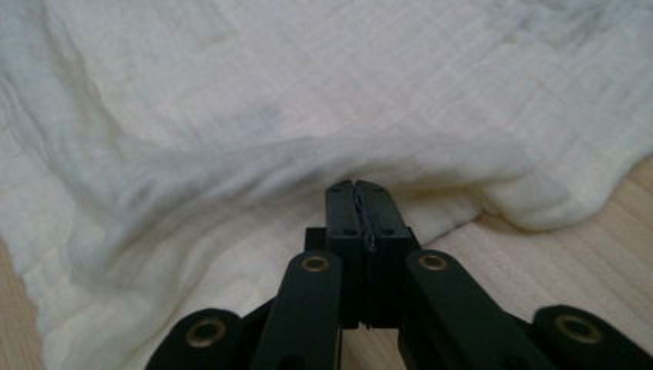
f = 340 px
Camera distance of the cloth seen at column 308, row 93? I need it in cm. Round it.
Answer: 14 centimeters
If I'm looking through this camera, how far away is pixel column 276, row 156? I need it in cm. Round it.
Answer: 10 centimeters
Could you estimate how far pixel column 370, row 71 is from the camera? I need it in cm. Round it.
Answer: 14 centimeters
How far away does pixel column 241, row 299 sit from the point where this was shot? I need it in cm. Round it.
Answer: 9 centimeters
